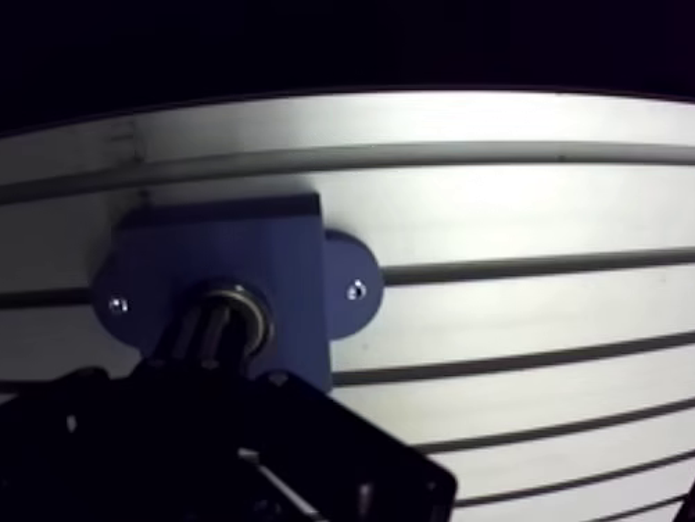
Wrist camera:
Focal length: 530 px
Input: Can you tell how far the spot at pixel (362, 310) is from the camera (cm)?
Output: Roughly 20.9 cm
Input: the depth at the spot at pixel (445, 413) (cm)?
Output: Roughly 24.9 cm
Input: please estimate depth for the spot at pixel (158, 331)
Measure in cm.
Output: Roughly 19.0 cm
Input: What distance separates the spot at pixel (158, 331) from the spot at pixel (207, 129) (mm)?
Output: Roughly 77 mm
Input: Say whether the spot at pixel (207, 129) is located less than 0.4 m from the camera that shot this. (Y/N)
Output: Y
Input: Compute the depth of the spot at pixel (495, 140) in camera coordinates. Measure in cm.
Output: Roughly 20.0 cm
